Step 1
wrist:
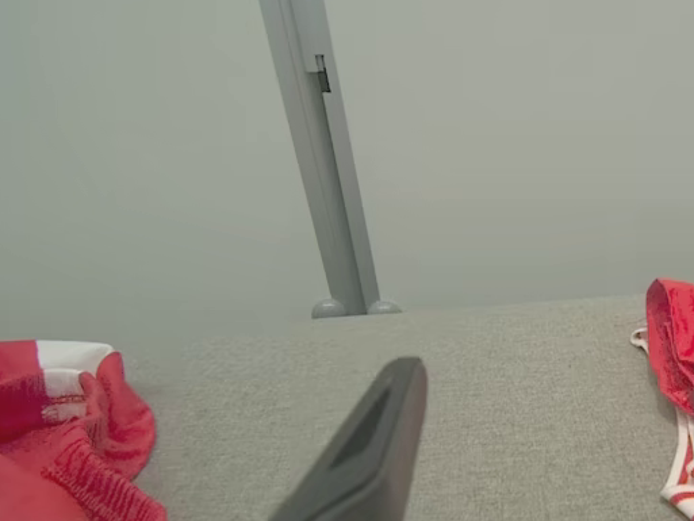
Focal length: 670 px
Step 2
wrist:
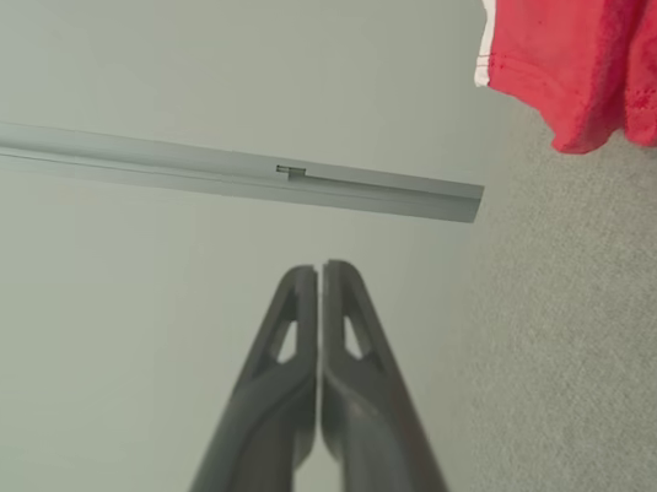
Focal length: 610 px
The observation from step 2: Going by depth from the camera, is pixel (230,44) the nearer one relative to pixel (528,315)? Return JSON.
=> {"answer": false}
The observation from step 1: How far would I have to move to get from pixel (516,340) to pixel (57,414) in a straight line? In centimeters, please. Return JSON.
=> {"answer_cm": 23.3}
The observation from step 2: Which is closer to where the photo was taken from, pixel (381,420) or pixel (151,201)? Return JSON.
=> {"answer": "pixel (381,420)"}
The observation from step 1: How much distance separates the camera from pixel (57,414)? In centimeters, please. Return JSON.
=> {"answer_cm": 37.2}
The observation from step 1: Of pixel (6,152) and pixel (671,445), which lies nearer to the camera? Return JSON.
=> {"answer": "pixel (671,445)"}
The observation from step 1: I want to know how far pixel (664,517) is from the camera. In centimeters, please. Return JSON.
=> {"answer_cm": 22.1}
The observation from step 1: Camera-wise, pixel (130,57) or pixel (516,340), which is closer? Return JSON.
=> {"answer": "pixel (516,340)"}
